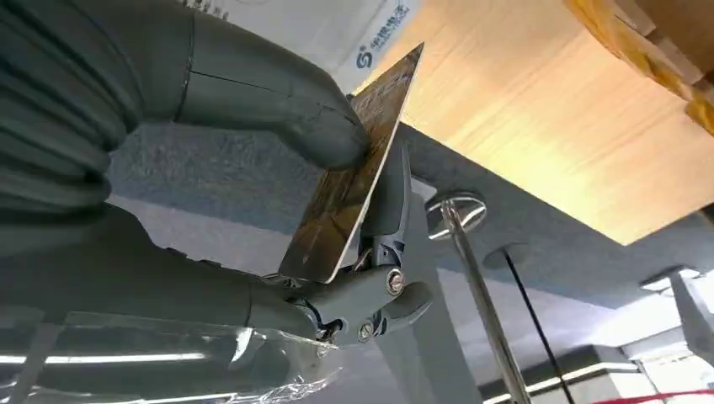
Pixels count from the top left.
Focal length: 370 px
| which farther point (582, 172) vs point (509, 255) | point (509, 255) |
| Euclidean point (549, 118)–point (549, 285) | 2.73 metres |
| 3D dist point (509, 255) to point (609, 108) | 2.02 metres |
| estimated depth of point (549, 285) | 2.61 metres |
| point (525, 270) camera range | 2.34 metres |
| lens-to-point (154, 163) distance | 1.20 metres |
